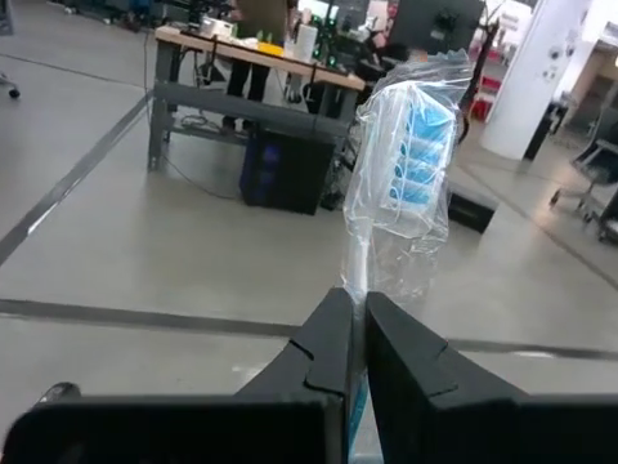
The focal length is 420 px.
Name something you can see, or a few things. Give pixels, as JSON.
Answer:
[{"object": "clear wrapper", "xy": [407, 143]}]

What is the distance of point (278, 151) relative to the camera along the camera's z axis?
2.361 m

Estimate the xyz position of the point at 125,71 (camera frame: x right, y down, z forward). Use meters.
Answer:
(-1.921, -1.679, 4.398)

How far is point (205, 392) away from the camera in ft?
4.218

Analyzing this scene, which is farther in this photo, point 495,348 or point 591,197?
point 591,197

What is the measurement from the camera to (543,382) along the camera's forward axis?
68.01 inches

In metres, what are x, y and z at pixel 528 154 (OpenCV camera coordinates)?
(2.906, -1.031, 5.440)

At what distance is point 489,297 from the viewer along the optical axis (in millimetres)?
2269

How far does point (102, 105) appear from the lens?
3.412 metres

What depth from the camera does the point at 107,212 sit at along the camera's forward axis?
2.044 metres

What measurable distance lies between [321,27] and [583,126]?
432.6cm

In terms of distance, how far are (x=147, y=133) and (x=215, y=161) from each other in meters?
0.605

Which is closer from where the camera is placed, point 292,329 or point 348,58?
point 292,329

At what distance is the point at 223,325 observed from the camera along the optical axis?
61.55 inches

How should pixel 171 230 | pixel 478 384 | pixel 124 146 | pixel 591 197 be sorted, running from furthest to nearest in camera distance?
1. pixel 591 197
2. pixel 124 146
3. pixel 171 230
4. pixel 478 384

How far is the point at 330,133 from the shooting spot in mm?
2453

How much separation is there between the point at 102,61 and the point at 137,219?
11.032ft

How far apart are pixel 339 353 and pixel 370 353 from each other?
2.3cm
